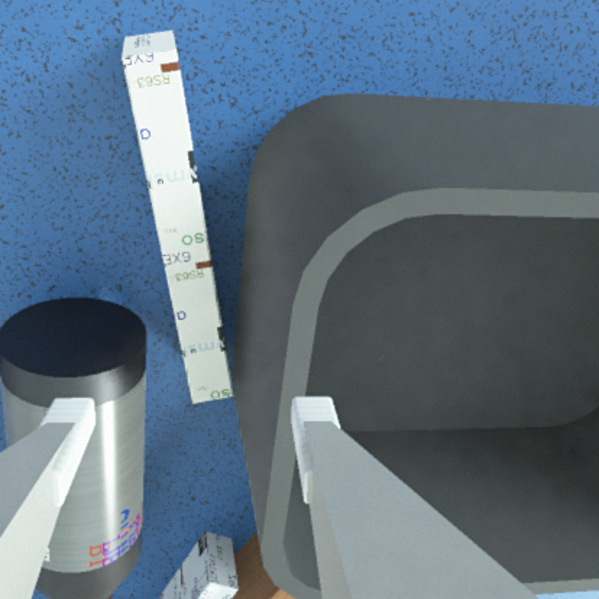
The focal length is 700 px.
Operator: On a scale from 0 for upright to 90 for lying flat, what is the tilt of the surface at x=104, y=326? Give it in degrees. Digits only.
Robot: 0
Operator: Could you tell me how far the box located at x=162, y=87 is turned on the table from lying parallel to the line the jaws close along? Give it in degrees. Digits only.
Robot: 83
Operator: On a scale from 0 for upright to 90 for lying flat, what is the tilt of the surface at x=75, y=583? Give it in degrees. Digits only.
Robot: 89
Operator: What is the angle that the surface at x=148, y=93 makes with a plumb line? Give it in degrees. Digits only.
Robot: 90
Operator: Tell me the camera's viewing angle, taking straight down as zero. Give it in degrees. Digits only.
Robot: 33
